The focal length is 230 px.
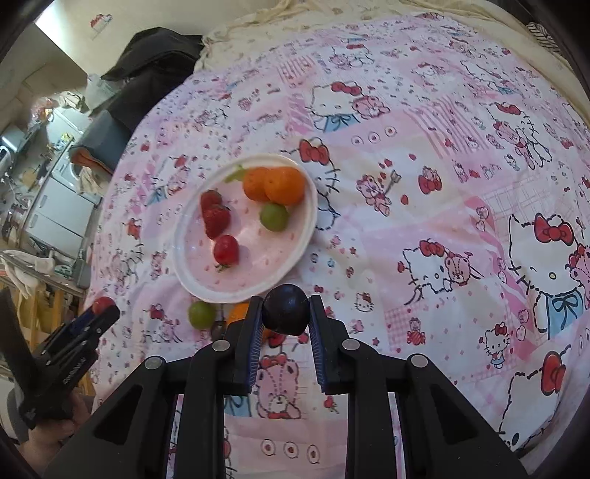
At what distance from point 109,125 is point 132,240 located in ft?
1.416

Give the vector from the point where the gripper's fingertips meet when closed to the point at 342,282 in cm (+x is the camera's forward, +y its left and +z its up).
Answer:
(7.2, -5.1, 0.2)

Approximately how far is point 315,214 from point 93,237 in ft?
8.222

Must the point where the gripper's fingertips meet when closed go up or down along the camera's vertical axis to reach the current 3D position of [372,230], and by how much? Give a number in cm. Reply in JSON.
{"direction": "up", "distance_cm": 5.0}

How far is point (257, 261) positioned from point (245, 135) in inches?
8.60

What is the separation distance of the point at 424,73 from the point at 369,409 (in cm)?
44.1

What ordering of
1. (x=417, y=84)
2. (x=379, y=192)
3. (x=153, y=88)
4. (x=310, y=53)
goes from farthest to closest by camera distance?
(x=153, y=88)
(x=310, y=53)
(x=417, y=84)
(x=379, y=192)

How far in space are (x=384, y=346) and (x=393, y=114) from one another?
26.9 cm

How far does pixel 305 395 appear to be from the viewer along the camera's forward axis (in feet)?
0.502

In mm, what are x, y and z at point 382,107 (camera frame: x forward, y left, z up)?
(247, -132, 187)

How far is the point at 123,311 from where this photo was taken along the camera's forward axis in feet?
0.892

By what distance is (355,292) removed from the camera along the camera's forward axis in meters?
0.190

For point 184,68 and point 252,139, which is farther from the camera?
point 184,68

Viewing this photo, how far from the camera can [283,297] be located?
4.42 inches

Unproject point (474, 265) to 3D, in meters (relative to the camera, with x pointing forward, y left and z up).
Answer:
(0.141, -0.158, -0.017)

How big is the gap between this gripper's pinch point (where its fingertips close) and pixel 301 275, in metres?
0.093

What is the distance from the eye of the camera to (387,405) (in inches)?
1.86

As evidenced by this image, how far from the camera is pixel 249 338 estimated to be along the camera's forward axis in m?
0.083

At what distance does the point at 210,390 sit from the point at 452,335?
0.174 m

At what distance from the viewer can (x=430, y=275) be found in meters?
0.156

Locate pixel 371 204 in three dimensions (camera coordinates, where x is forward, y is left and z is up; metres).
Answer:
(0.220, -0.089, 0.041)

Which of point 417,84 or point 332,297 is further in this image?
point 417,84

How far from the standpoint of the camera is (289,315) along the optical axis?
0.353 ft

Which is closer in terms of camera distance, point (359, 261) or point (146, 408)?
point (146, 408)

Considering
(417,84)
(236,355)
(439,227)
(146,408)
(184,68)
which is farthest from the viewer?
(184,68)

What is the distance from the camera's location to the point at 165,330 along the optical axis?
0.250 metres

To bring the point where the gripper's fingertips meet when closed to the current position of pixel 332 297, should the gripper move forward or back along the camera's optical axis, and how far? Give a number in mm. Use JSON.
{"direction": "forward", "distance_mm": 74}
